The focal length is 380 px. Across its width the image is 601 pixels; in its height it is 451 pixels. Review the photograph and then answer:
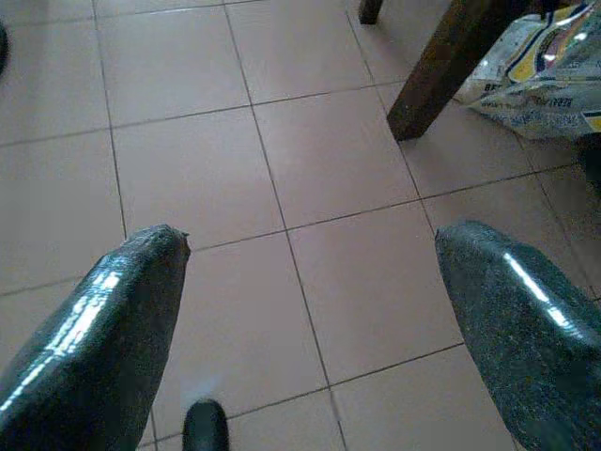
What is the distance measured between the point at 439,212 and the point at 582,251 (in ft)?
1.10

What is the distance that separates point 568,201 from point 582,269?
0.15 m

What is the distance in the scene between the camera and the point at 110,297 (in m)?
0.07

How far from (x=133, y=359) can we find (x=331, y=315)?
2.174ft

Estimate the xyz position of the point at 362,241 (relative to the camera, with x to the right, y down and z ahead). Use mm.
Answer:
(126, 43, 764)

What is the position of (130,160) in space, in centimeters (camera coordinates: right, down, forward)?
(-33.9, -11.9, 76.0)

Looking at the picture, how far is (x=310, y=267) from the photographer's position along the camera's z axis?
732 mm

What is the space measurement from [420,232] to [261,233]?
1.074 ft

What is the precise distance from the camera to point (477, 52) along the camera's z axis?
1.929 ft

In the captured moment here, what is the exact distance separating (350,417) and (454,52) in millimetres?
627

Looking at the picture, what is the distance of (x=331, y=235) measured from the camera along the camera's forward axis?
2.489 ft

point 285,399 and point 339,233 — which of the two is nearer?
point 285,399

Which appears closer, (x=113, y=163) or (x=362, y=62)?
(x=113, y=163)

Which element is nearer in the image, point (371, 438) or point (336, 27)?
point (371, 438)

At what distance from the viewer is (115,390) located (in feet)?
0.21

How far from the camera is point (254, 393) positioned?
2.121 feet

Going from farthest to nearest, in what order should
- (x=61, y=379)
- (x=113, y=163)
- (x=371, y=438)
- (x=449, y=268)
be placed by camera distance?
(x=113, y=163) > (x=371, y=438) > (x=449, y=268) > (x=61, y=379)

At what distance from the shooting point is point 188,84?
82.4 cm

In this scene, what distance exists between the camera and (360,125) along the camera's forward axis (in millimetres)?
840

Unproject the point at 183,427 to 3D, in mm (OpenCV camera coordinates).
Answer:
(-191, 339, 618)

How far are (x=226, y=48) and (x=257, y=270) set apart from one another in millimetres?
512

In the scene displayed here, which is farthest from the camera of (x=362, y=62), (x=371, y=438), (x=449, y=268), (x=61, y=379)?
(x=362, y=62)

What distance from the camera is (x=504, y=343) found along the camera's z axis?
0.234 feet
